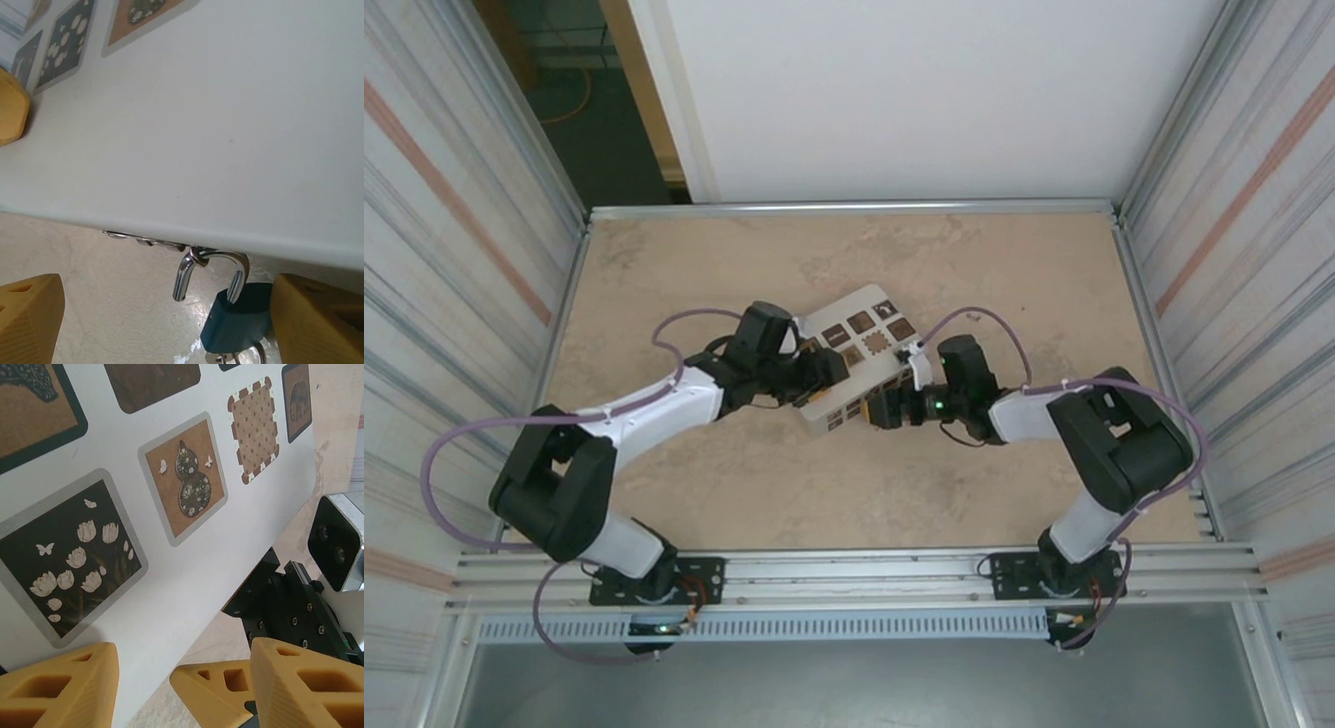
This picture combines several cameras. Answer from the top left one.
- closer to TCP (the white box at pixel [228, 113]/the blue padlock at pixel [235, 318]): the blue padlock
